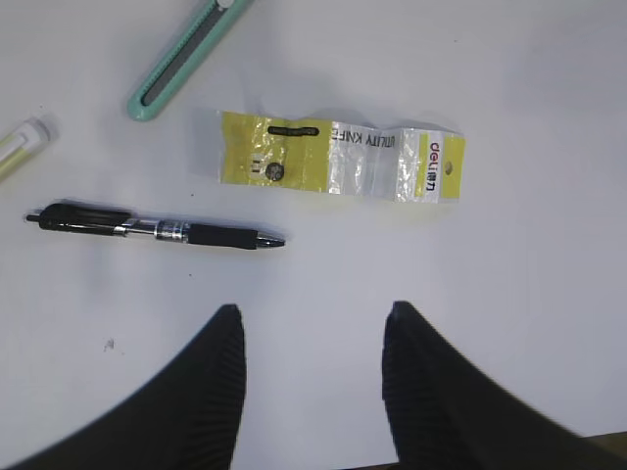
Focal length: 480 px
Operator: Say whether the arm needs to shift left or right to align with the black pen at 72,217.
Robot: Left
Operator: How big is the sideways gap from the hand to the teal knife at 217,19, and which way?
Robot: 5 cm left
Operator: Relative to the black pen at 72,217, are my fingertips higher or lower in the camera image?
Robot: Lower
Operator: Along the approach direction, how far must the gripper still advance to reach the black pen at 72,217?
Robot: 15 cm
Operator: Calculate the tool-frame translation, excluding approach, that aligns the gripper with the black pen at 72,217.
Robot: 13 cm left, 4 cm down
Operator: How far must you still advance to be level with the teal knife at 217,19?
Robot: 18 cm
